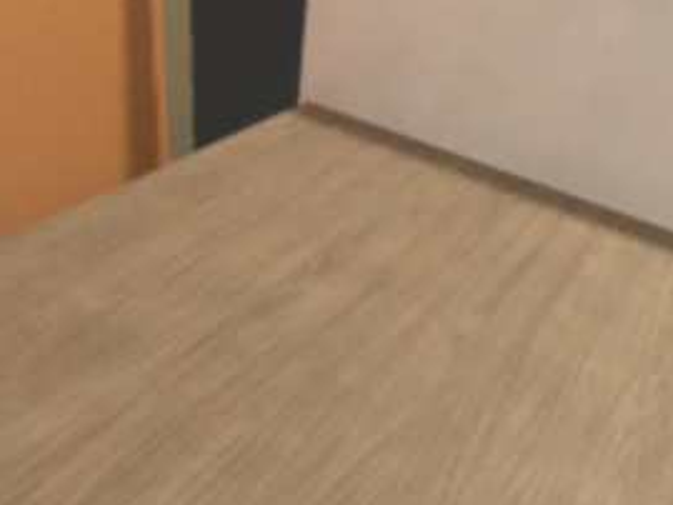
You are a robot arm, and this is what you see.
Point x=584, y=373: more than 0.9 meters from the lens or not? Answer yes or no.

no

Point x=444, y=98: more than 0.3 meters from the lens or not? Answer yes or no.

yes

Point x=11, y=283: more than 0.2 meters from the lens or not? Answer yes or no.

yes

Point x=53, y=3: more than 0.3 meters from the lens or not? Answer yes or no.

yes

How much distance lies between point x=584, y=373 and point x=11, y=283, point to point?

about 0.359 meters

